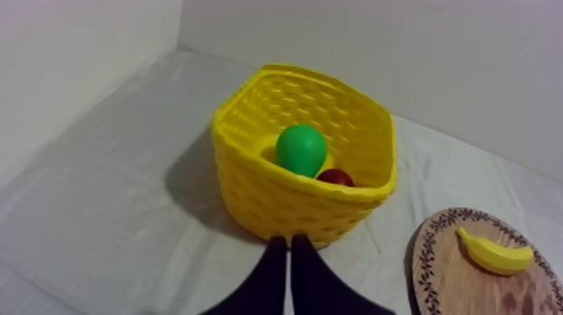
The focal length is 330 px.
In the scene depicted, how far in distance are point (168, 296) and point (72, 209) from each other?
14.6 cm

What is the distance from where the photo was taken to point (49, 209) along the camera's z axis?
283 mm

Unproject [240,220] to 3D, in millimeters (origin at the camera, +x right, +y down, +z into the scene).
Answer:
(-40, 59, 316)

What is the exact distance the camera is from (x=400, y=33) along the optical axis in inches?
22.26

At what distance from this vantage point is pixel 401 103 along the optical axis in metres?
0.64

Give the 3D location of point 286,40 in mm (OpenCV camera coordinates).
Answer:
(12, -241, 619)

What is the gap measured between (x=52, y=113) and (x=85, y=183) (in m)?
0.12

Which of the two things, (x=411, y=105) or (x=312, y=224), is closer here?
(x=312, y=224)

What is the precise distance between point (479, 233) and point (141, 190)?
456mm

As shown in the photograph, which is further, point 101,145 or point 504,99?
point 504,99

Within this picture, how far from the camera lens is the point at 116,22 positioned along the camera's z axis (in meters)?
0.43

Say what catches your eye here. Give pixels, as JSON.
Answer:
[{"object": "small red fruit", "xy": [335, 178]}]

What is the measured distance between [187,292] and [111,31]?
39.8cm

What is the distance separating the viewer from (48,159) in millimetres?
334

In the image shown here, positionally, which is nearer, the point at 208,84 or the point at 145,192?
the point at 145,192

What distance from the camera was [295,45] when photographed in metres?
0.62

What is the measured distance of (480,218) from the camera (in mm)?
427

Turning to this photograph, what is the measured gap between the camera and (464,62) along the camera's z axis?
22.07 inches
